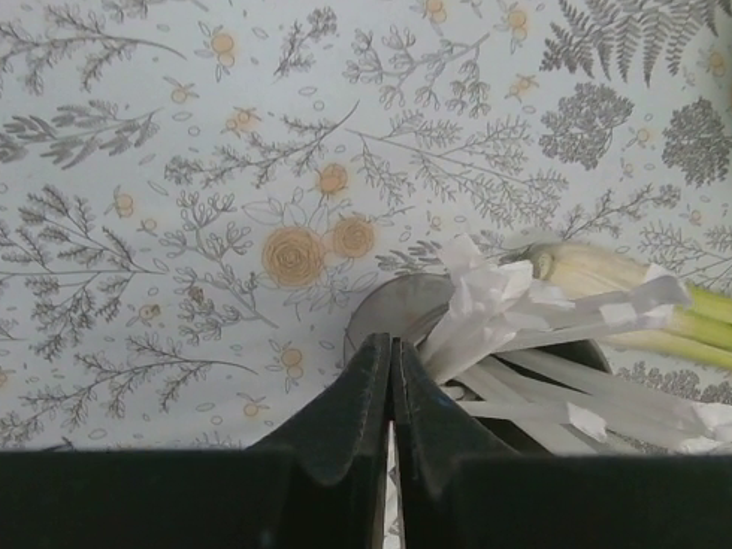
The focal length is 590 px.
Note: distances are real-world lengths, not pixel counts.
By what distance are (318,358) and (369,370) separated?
0.909 feet

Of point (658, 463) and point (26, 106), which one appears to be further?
point (26, 106)

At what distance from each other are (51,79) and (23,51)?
22mm

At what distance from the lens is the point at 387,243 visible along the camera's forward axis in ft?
1.276

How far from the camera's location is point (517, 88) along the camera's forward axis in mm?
394

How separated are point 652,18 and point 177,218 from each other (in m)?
0.354

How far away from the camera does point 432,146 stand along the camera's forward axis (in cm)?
38.9

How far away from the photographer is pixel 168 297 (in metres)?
0.373

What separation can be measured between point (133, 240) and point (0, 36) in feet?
0.457

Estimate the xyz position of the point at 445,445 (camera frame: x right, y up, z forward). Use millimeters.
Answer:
(11, -23, 79)

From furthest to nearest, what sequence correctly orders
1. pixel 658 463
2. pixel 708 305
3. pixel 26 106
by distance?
pixel 708 305 > pixel 26 106 > pixel 658 463

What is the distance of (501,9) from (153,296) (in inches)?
11.62

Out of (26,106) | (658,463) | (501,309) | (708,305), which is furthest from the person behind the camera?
(708,305)

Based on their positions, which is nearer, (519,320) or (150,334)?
(519,320)

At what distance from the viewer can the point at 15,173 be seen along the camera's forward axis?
14.08 inches

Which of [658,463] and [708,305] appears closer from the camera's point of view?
[658,463]

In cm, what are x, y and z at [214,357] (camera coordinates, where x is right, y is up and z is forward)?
(-9.6, -5.3, 37.9)

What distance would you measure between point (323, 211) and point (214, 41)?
0.124m

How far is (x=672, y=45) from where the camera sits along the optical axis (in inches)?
16.01

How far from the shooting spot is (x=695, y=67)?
410 mm

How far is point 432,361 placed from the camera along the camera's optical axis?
22.0 cm

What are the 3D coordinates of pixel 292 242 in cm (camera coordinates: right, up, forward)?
(-4.7, 2.1, 38.1)

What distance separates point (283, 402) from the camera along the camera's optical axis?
386 mm
